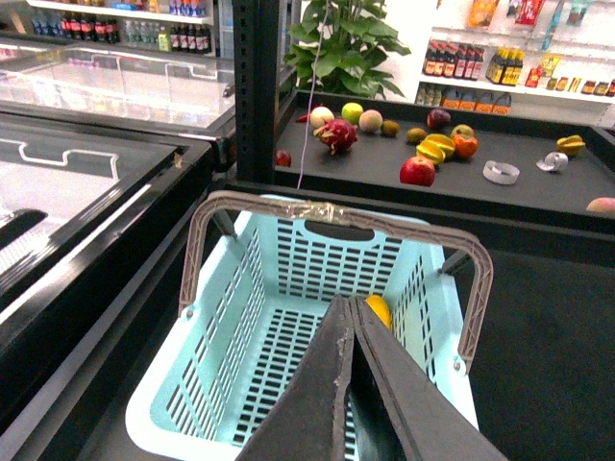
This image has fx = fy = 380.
What distance separates the spot at pixel <184, 405> from the camera? No need to be exact. Somewhere near 39 cm.
ok so the spot at pixel <287, 230> and the spot at pixel <420, 399>, which one is further away from the camera in this shot I'd go with the spot at pixel <287, 230>.
Which of the two, the spot at pixel <430, 290> or the spot at pixel <335, 406>, is further from the camera? Farther: the spot at pixel <430, 290>
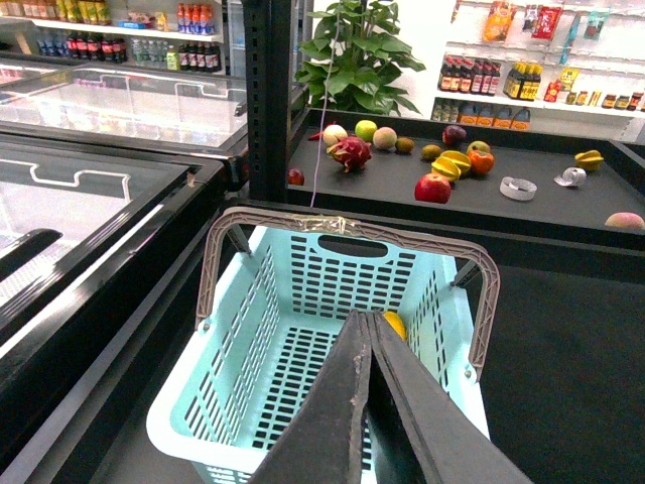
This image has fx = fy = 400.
What distance separates the spot at pixel <624, 161> from the camera? No need to be exact. Somewhere near 143 cm.
ok so the spot at pixel <359, 291> and the spot at pixel <532, 201>, which one is further away from the camera in this shot I'd go with the spot at pixel <532, 201>.
Which of the two, the spot at pixel <433, 248> or the spot at pixel <151, 208>, is further from the camera? Farther: the spot at pixel <151, 208>
